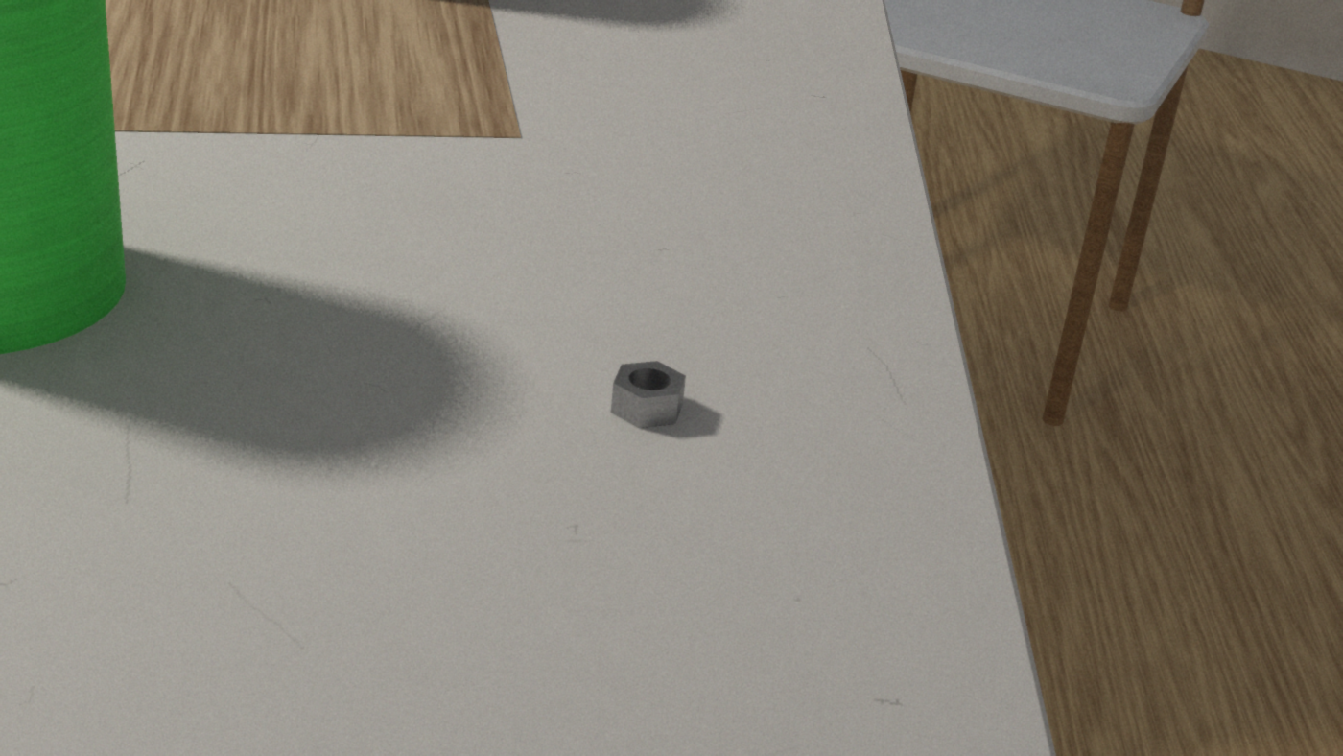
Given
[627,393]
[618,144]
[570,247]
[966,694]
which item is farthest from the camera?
[618,144]

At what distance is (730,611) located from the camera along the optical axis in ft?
1.460

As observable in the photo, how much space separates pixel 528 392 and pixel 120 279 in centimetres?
13.3

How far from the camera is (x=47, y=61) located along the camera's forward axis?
0.486 metres

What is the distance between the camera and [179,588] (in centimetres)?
43.3

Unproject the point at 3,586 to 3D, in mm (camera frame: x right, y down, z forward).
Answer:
(-159, 50, 428)

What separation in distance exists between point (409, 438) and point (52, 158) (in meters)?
0.126

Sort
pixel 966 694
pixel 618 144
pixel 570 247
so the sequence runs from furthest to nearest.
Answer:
pixel 618 144 > pixel 570 247 > pixel 966 694

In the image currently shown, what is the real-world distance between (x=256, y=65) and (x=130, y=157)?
98 mm

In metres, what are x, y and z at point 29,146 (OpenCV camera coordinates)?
(-0.176, -0.063, 0.492)

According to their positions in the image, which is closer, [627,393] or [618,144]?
[627,393]

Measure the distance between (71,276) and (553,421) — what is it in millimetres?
147

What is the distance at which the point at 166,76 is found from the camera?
27.61 inches

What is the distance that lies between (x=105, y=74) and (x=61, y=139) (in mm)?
27

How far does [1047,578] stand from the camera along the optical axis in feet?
6.843

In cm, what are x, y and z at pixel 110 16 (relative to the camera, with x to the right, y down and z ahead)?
(-23.4, -15.1, 75.0)

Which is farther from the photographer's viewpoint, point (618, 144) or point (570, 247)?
point (618, 144)

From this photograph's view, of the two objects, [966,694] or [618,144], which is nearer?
[966,694]

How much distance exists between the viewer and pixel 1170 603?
81.27 inches

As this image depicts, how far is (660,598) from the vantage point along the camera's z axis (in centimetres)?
44.7

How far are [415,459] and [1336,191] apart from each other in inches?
116.54

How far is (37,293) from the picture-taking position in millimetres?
514

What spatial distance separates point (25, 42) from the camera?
47.8 cm
